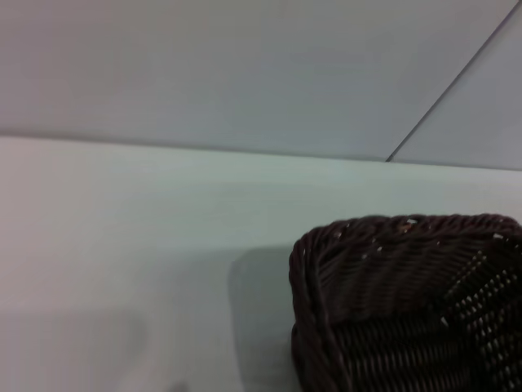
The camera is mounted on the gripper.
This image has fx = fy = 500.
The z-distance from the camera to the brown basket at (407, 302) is 0.444 meters.
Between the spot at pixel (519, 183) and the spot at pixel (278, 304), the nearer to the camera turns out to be the spot at pixel (278, 304).
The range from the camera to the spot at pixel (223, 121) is 0.475 meters.
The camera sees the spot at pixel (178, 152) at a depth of 0.492 meters.
